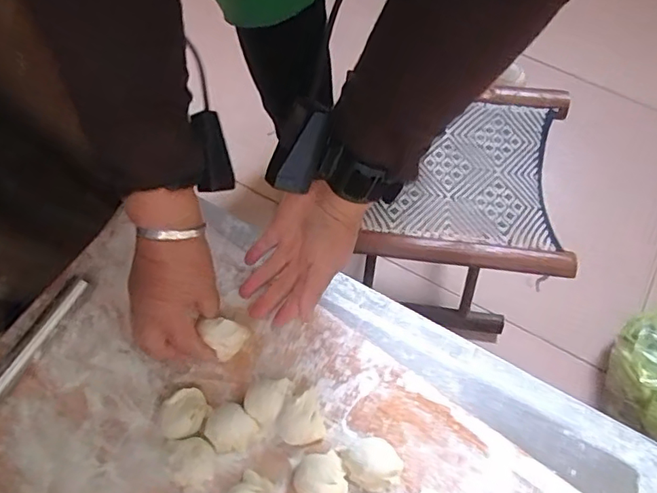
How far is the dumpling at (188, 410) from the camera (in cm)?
46.8
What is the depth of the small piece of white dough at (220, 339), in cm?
48.2
